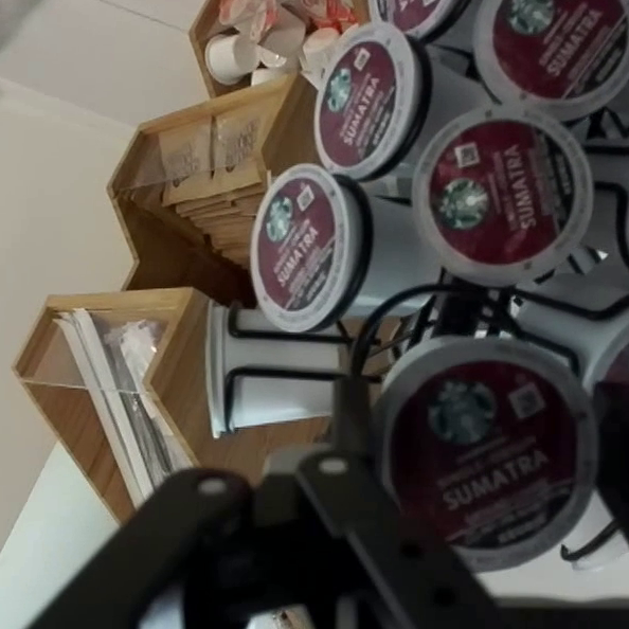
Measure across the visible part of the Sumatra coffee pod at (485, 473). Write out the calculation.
True span ≈ 4.6 cm
Edge pixels: (485, 338), (485, 571)
Apparent span = 571 − 338 = 233 px
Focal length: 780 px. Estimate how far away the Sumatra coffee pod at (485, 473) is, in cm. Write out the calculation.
Distance = focal length × true span ÷ apparent span = 780 × 4.6 ÷ 233 = 15.4 cm
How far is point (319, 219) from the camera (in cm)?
22.4
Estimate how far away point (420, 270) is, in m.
0.226
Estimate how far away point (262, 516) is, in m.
0.118
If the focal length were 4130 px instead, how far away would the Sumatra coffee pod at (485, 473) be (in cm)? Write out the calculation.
Distance = focal length × true span ÷ apparent span = 4130 × 4.6 ÷ 233 = 81.5 cm
